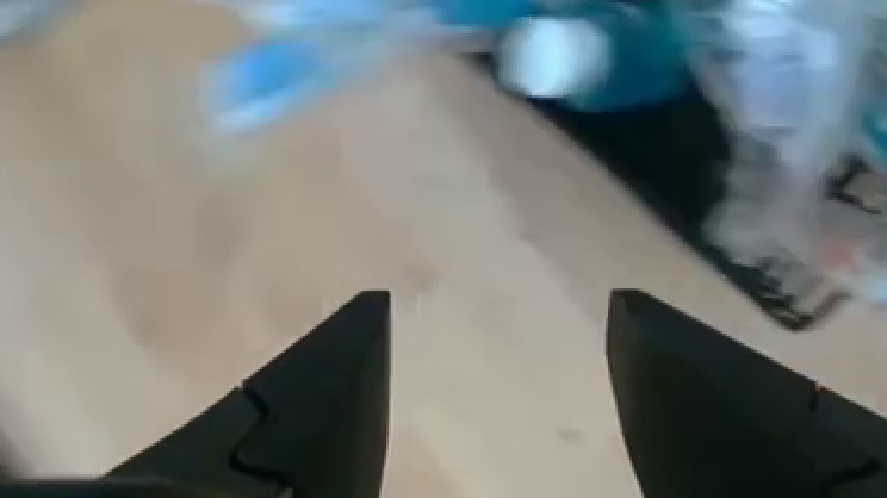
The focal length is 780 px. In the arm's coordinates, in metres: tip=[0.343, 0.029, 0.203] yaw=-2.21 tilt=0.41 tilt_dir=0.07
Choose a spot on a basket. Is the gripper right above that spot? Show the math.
Basket: at (702, 103)
Spot straight below the gripper: (594, 209)
Offset right in the image ≈ 0.040 m
Offset up in the image ≈ 0.041 m
Image right, in the arm's axes = (cos(yaw), sin(yaw)) = (cos(-2.21), sin(-2.21)) = (-0.597, -0.803)
Image up, in the arm's axes = (-sin(yaw), cos(yaw)) = (0.803, -0.597)
Move = offset right × image right + offset up × image up = 0.040 × (-0.597, -0.803) + 0.041 × (0.803, -0.597) = (0.009, -0.057) m
New position = tip + move = (0.343, 0.029) + (0.009, -0.057) = (0.352, -0.028) m
Distance to move = √(0.009² + (-0.057)²) = 0.058 m
Lined up (within 0.02 m)? 0.058 ≥ 0.02, so no
